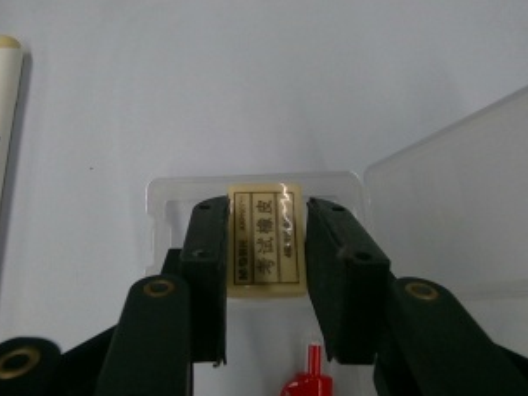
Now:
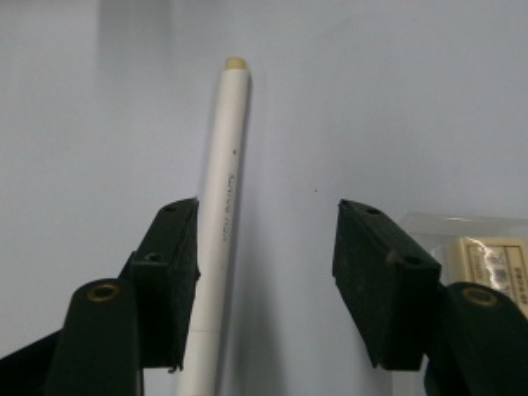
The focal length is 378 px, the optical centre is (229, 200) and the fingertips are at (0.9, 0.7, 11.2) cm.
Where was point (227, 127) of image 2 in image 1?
out of view
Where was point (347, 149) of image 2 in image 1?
[127, 122]
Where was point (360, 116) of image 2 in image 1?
[143, 86]
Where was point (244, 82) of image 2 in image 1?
[15, 61]
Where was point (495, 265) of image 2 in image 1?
[262, 214]
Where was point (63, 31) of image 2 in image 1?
out of view
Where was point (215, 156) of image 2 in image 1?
out of view
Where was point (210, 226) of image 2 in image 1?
out of view
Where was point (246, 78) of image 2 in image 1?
[19, 57]
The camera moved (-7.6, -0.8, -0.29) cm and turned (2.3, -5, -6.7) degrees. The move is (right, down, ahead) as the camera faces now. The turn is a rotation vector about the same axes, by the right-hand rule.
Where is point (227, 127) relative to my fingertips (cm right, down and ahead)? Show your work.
Same point in image 1: out of view, so can't triangulate
Depth by eye ≈ 15.9 cm
Right of the camera = (x − centre x) × depth / focal length = (227 − 229) × 15.9 / 378 = -0.1 cm
Down from the camera = (y − centre y) × depth / focal length = (127 − 200) × 15.9 / 378 = -3.1 cm
From the fingertips = (right, down, depth) − fingertips = (-0.1, -3.1, 15.9) − (0.9, 0.7, 11.2) = (-1.0, -3.8, 4.7) cm
Between the fingers? no
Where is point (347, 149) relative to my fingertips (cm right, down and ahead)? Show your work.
Same point in image 1: (127, 122)
Lens distortion: small
Corrected for the turn = (127, 122) rotated by (-2.3, 5, 6.7) degrees = (171, 130)
Parallax in x = 171 − 347 = -176 px
Pixels from centre = 171 − 229 = -58 px
Depth = (focal length × move right − pixels from centre × move ahead) / parallax = (378 × (-7.6) − (-58) × (-0.29)) / (-176) = (-2872.8 − 16.82) / (-176) = -2889.62 / (-176) = 16.4 cm
Right of the camera = (x − centre x) × depth / focal length = (347 − 229) × 16.4 / 378 = 5.1 cm
Down from the camera = (y − centre y) × depth / focal length = (149 − 200) × 16.4 / 378 = -2.2 cm
From the fingertips = (right, down, depth) − fingertips = (5.1, -2.2, 16.4) − (0.9, 0.7, 11.2) = (4.2, -2.9, 5.2) cm
Between the fingers? no
